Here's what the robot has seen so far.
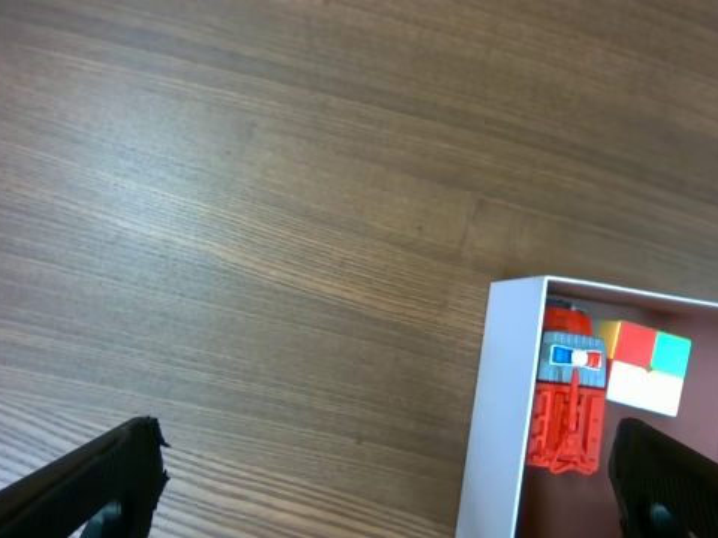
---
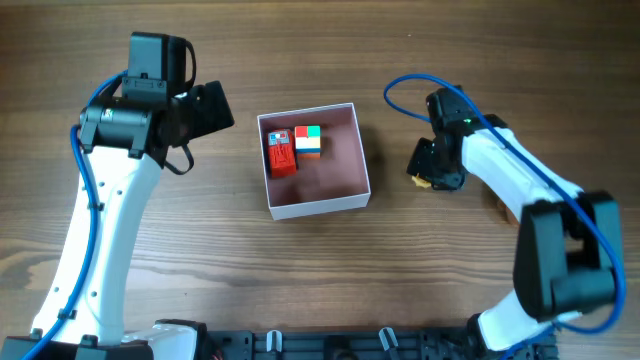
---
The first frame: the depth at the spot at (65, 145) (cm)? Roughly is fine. about 34 centimetres
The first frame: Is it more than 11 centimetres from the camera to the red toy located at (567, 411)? yes
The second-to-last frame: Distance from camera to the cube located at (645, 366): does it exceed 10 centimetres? yes
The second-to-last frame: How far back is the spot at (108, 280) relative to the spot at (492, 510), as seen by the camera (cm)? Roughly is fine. about 6 centimetres
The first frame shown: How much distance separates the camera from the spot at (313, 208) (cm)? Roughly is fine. about 34 centimetres
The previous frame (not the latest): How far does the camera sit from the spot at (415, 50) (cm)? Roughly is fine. about 35 centimetres
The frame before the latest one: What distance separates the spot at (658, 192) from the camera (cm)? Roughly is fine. about 35 centimetres
